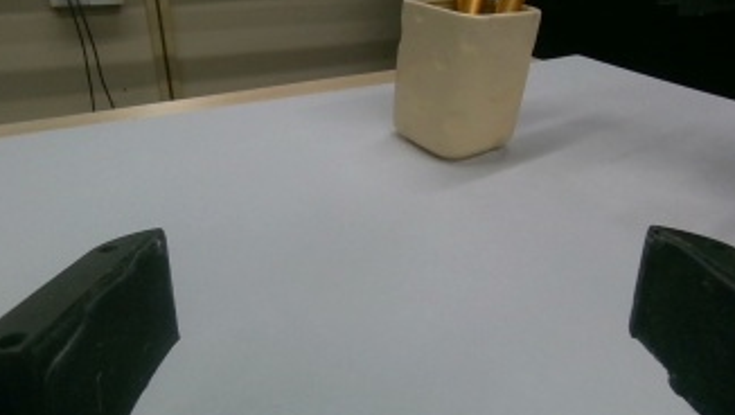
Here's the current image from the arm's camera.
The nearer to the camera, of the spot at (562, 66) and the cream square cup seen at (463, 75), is the cream square cup seen at (463, 75).
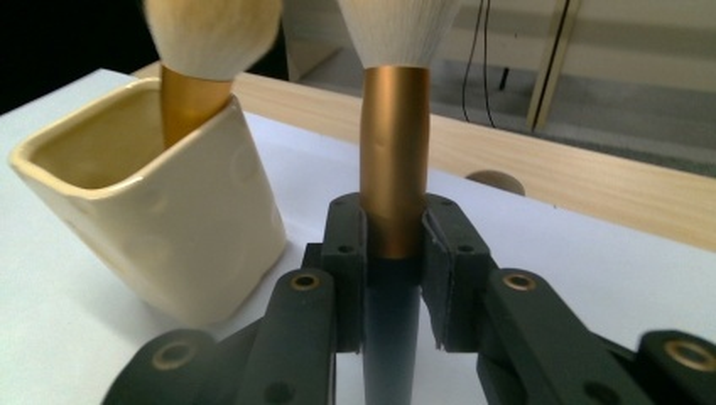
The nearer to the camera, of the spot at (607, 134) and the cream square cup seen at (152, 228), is the cream square cup seen at (152, 228).
